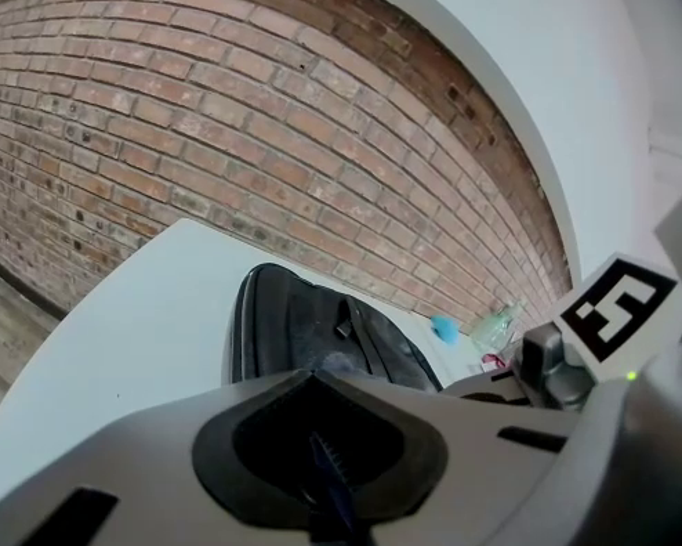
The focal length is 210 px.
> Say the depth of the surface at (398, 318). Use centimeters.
Maybe 69.1 cm.
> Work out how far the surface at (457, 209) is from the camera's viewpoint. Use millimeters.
About 609 mm from the camera.
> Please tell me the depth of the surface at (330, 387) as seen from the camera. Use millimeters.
91 mm, roughly.
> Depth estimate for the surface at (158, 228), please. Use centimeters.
The camera is 42.1 cm from the surface at (158, 228).
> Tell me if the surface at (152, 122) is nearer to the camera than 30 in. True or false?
true
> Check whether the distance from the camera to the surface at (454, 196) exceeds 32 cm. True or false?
true
